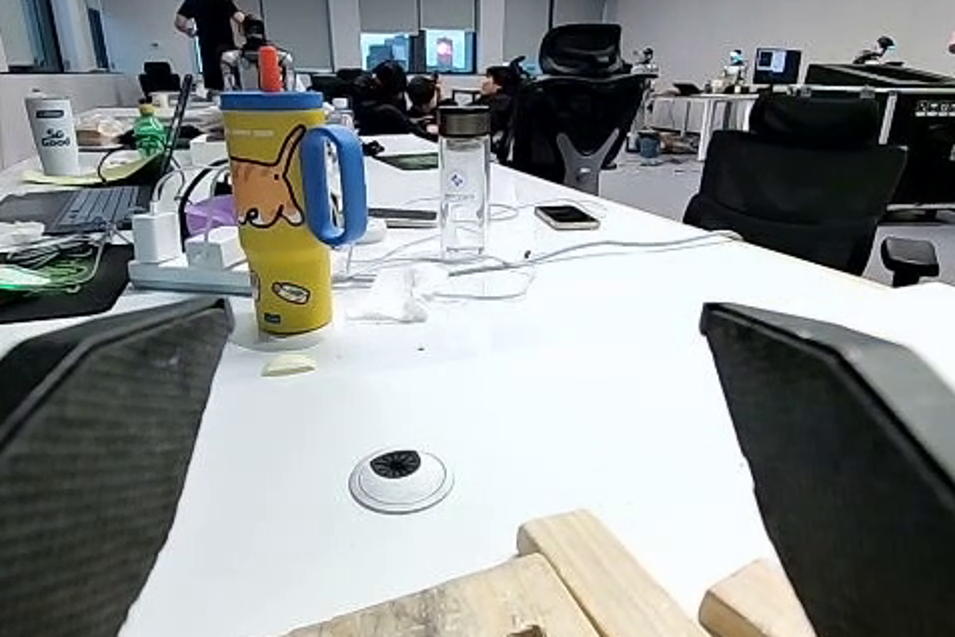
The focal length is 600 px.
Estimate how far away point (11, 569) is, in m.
0.053
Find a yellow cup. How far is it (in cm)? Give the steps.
Location: (279, 133)
Endpoints: (287, 93), (318, 327)
Span in the image = sqrt((318 - 287)**2 + (327 - 93)**2) = 236 px
Physical span ~ 20.7 cm
Distance = focal length * physical span / span in the image = 600 * 20.7 / 236 = 52.6 cm
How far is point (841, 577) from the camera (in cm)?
6.5
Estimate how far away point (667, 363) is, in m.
0.491
